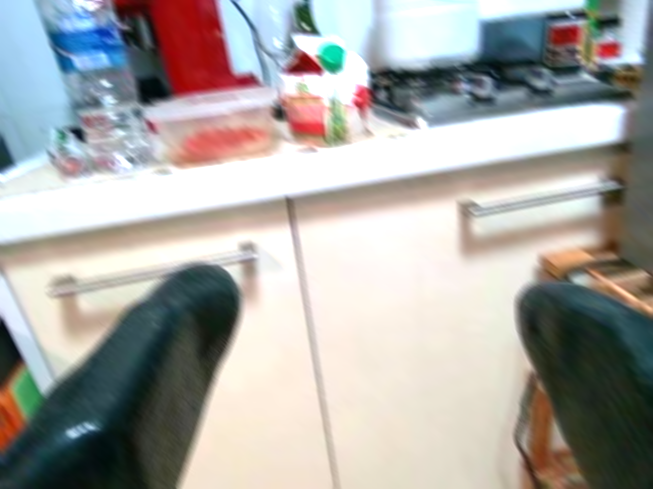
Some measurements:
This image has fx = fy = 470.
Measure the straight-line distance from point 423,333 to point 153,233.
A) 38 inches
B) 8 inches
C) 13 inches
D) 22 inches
C
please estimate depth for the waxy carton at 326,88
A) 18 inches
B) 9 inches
A
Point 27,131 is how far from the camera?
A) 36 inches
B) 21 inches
A
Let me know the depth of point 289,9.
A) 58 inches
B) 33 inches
B
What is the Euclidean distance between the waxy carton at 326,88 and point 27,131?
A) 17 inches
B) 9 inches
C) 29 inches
C
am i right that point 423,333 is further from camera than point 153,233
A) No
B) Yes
B
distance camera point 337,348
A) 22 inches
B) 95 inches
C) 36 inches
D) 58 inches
A
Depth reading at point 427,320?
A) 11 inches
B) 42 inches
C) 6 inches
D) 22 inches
D
